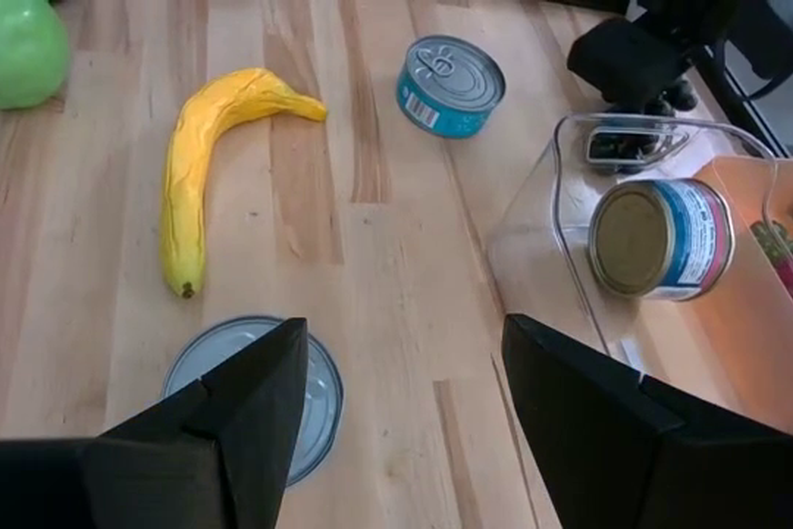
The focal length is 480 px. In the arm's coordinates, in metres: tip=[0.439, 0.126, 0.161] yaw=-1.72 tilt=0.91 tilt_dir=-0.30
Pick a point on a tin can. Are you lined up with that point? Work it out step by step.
Tin can: pixel (325, 401)
Where the gripper would land if lowered straight down: (332, 458)
Gap right in the image ≈ -0.007 m
Gap up in the image ≈ 0.022 m
Image right, in the arm's axes = (cos(yaw), sin(yaw)) = (cos(-1.72), sin(-1.72)) = (-0.149, -0.989)
Image up, in the arm's axes = (-sin(yaw), cos(yaw)) = (0.989, -0.149)
Move = gap right · image right + gap up · image up = -0.007 · (-0.149, -0.989) + 0.022 · (0.989, -0.149) = (0.023, 0.004) m
New position = tip + move = (0.439, 0.126) + (0.023, 0.004) = (0.462, 0.130) m
Distance to move = √(0.023² + 0.004²) = 0.023 m
Lined up (within 0.02 m)? 0.023 ≥ 0.02, so no
